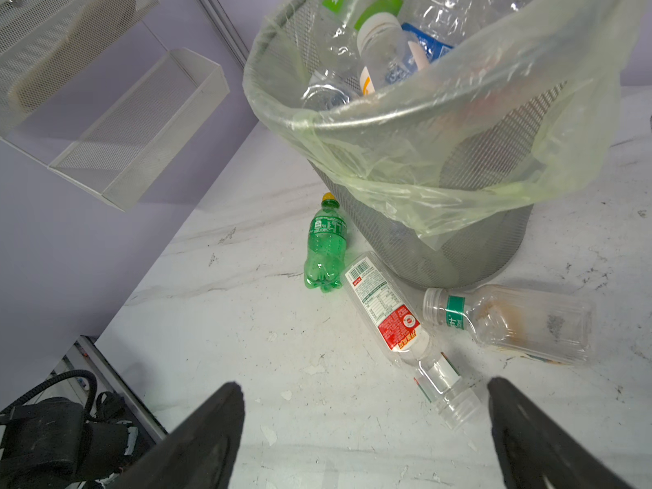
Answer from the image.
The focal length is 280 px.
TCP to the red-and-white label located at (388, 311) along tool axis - 18 centimeters.
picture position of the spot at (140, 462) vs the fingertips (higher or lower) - Lower.
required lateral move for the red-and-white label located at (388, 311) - Right.
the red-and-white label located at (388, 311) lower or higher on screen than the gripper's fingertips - Higher.
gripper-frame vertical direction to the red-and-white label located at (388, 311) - Down.
